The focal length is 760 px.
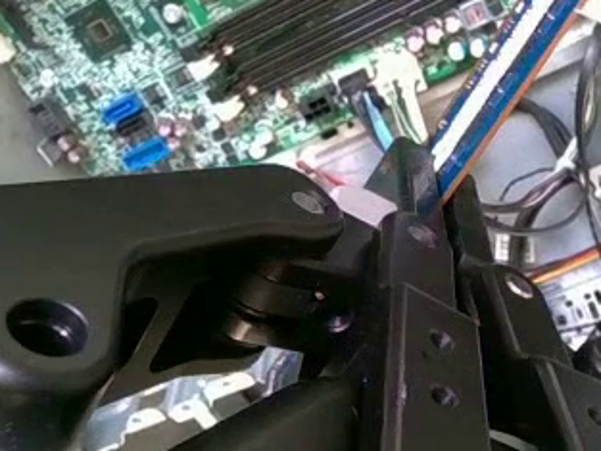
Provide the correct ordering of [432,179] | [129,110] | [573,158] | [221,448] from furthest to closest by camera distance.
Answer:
[129,110], [573,158], [432,179], [221,448]

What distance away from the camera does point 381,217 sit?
127 millimetres

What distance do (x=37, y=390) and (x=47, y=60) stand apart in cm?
30.9

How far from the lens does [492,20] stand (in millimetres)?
326

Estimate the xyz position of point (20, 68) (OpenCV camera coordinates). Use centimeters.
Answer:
(-12.4, -7.0, 35.3)

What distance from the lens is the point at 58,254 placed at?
0.082 m

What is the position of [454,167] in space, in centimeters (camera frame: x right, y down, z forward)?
(3.0, -1.1, 14.8)

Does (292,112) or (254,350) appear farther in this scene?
(292,112)

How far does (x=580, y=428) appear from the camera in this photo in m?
0.085

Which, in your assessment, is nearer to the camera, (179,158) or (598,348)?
(598,348)

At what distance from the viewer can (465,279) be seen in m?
0.122

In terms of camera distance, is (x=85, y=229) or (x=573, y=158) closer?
(x=85, y=229)

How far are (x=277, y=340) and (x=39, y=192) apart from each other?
40 mm

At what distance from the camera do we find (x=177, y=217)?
9.6cm

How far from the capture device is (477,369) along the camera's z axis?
0.298ft

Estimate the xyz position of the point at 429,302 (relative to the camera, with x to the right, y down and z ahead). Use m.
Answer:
(0.017, 0.010, 0.099)

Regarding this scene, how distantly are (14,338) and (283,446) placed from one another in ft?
0.090

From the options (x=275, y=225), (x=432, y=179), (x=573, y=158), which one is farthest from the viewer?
(x=573, y=158)

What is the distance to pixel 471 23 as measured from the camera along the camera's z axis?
0.320 m

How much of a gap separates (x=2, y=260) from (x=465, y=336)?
0.054 meters

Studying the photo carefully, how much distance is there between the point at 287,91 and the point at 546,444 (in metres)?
0.273

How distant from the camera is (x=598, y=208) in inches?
12.57
